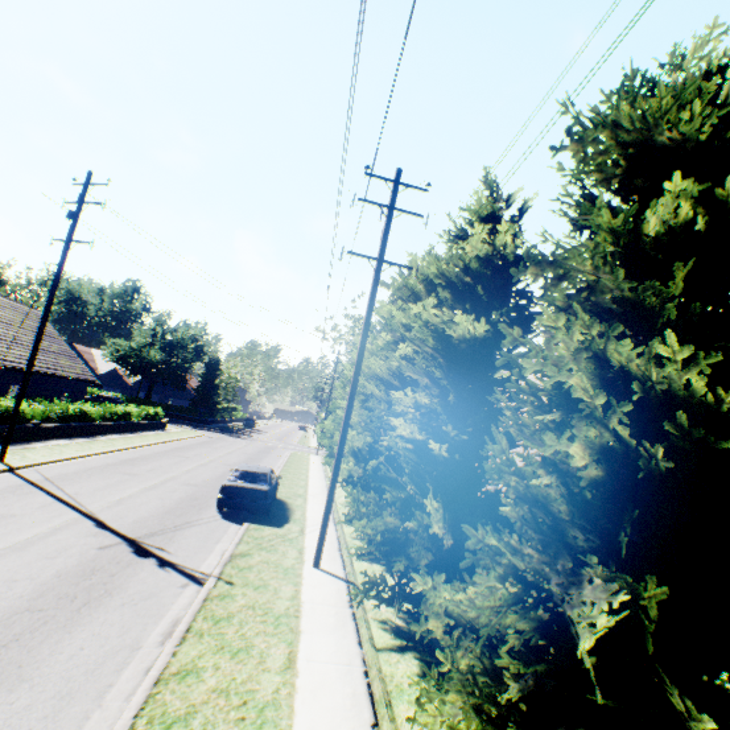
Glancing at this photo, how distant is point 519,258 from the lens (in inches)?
380

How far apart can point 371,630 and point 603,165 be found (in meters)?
9.15

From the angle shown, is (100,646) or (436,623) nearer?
(436,623)

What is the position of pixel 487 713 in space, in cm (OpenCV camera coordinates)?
(110, 309, 365)

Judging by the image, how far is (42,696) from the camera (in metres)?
5.38

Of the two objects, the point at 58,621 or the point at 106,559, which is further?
the point at 106,559

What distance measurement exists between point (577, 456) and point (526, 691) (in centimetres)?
222

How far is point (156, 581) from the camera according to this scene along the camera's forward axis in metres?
9.11

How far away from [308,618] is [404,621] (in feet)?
7.66

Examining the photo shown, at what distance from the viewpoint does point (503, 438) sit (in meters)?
4.59

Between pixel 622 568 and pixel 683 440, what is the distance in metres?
1.76

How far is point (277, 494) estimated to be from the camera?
2037 cm

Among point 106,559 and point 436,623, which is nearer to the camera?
point 436,623

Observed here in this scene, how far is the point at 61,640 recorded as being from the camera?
6.53 metres

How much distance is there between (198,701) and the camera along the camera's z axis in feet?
18.4

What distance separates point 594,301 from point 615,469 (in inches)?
76.6

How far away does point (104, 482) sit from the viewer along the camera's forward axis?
54.5 feet

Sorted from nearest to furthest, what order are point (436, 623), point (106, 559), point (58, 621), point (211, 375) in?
1. point (436, 623)
2. point (58, 621)
3. point (106, 559)
4. point (211, 375)

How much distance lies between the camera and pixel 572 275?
5.33 m

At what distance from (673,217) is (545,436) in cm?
253

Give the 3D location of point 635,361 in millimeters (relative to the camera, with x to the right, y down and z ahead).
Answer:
(2496, -33, 3809)

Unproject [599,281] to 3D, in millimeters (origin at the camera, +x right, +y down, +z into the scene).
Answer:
(2593, -910, 4585)

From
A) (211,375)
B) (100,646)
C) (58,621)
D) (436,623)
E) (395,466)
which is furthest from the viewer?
(211,375)
